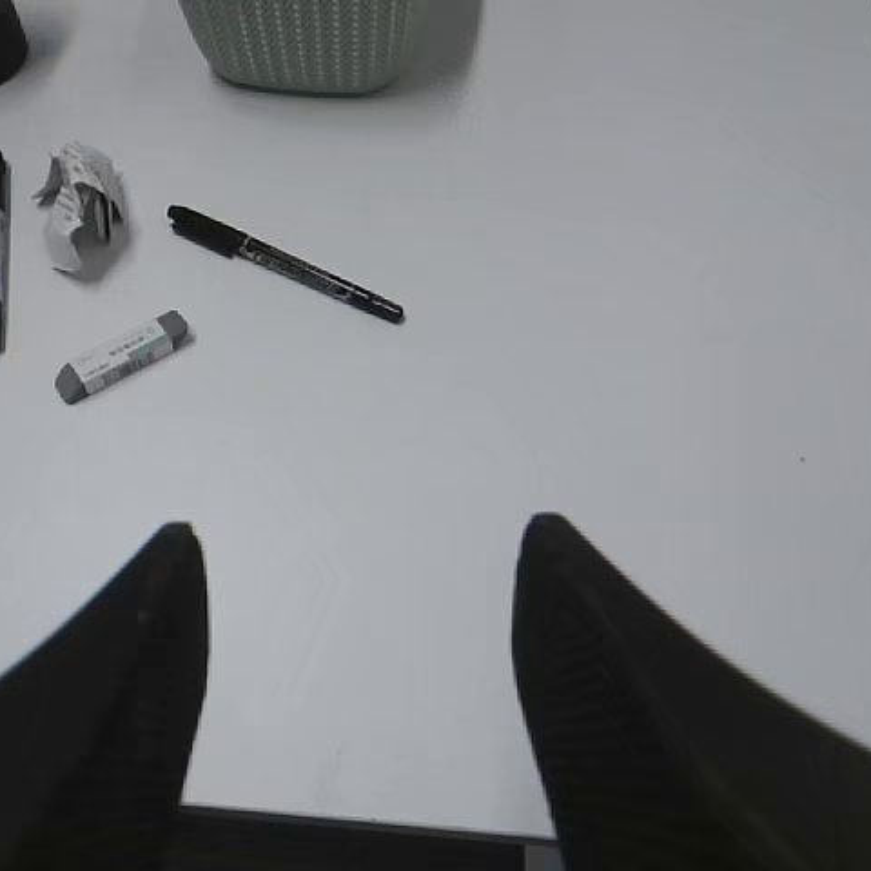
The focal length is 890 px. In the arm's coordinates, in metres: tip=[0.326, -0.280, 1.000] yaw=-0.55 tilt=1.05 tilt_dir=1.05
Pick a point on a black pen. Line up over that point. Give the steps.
Black pen: pixel (218, 236)
Spot straight below the gripper: (387, 859)
Error right in the picture ≈ -0.077 m
Error up in the picture ≈ 0.284 m
Picture right, in the arm's axes = (cos(yaw), sin(yaw)) = (cos(-0.55), sin(-0.55)) = (0.853, -0.523)
Picture up, in the arm's axes = (-sin(yaw), cos(yaw)) = (0.523, 0.853)
Move = error right × picture right + error up × picture up = -0.077 × (0.853, -0.523) + 0.284 × (0.523, 0.853) = (0.083, 0.283) m
Target = tip + move = (0.326, -0.280) + (0.083, 0.283) = (0.409, 0.003) m
Distance to move = √(0.083² + 0.283²) = 0.295 m
Lined up before the move (within 0.02 m)? 0.295 ≥ 0.02, so no
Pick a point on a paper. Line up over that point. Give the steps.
Paper: pixel (82, 189)
Spot straight below the gripper: (387, 859)
Error right in the picture ≈ -0.137 m
Error up in the picture ≈ 0.288 m
Picture right, in the arm's axes = (cos(yaw), sin(yaw)) = (cos(-0.55), sin(-0.55)) = (0.853, -0.523)
Picture up, in the arm's axes = (-sin(yaw), cos(yaw)) = (0.523, 0.853)
Move = error right × picture right + error up × picture up = -0.137 × (0.853, -0.523) + 0.288 × (0.523, 0.853) = (0.034, 0.317) m
Target = tip + move = (0.326, -0.280) + (0.034, 0.317) = (0.360, 0.037) m
Distance to move = √(0.034² + 0.317²) = 0.319 m
Lined up before the move (within 0.02 m)? 0.319 ≥ 0.02, so no
